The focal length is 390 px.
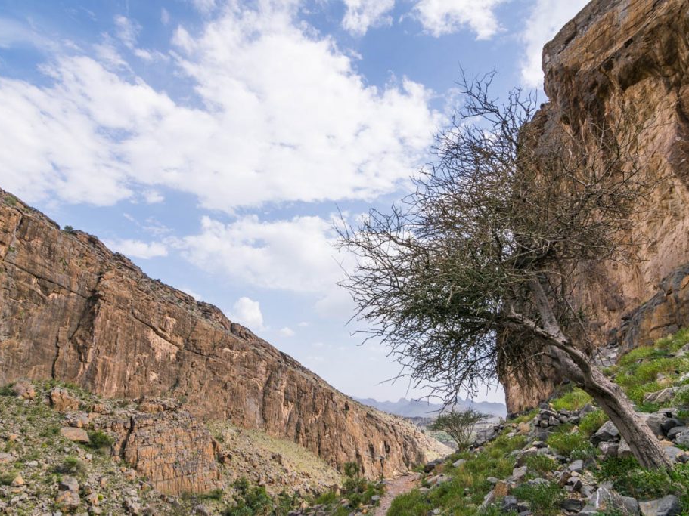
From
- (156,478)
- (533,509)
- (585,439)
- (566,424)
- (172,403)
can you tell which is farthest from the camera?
(172,403)

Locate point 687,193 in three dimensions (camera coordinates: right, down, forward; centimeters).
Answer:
(1367, -256, 1514)

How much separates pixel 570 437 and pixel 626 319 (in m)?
12.9

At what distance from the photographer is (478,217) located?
598 cm

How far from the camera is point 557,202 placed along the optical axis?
20.3ft

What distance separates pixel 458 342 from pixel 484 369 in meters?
0.82

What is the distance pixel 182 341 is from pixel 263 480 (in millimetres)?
24589

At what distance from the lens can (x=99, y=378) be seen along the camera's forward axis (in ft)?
166

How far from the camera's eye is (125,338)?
55.5 metres

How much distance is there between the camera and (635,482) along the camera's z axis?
429 centimetres

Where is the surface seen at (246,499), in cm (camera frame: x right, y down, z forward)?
(-1129, 2792, 4533)

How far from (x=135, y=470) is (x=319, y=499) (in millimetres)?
33556

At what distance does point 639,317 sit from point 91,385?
5717 centimetres

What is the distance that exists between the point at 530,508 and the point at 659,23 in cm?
2050

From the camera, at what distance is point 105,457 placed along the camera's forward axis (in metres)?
40.3

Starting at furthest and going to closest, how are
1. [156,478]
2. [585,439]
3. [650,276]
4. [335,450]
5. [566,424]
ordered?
[335,450] → [156,478] → [650,276] → [566,424] → [585,439]

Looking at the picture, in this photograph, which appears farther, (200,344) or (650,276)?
(200,344)

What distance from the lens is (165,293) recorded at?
69.4 m

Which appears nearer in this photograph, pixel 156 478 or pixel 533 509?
pixel 533 509

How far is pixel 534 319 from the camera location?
20.9 feet

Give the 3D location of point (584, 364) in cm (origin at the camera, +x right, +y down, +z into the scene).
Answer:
(314, 139, 502)

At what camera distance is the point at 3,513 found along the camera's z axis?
2745 cm

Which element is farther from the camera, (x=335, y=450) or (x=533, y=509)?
(x=335, y=450)
